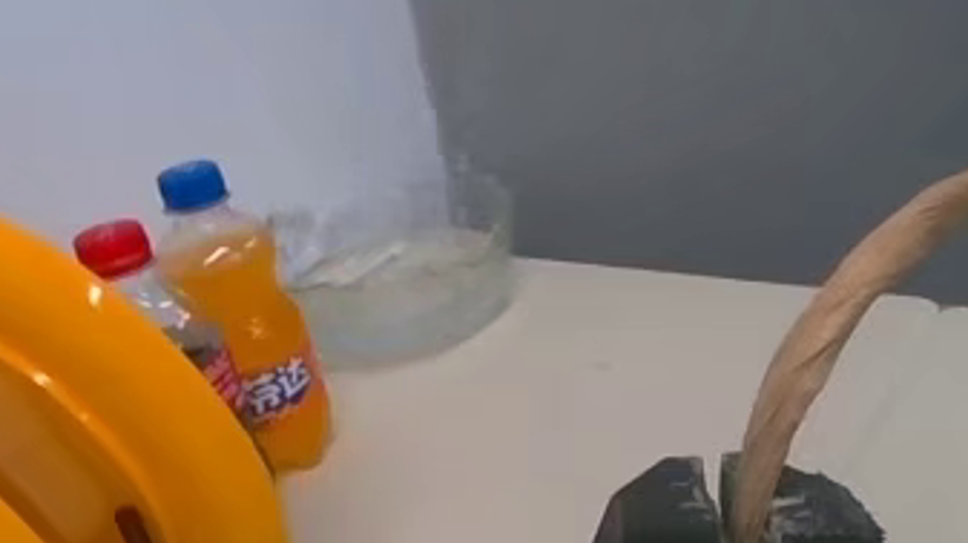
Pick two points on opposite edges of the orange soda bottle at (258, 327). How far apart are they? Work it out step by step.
Real size ≈ 15.3 cm
Opposite edges: (169, 168), (327, 449)
Apparent size = √((327 − 169)² + (449 − 168)²) = 322 px
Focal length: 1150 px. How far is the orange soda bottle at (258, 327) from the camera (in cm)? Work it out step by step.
Depth = focal length × real size / apparent size = 1150 × 15.3 / 322 = 54.6 cm
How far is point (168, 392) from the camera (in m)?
0.36
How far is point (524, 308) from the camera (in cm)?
68.9
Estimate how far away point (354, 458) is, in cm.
56.9
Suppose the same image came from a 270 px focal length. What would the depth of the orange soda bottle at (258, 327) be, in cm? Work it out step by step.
Depth = focal length × real size / apparent size = 270 × 15.3 / 322 = 12.8 cm
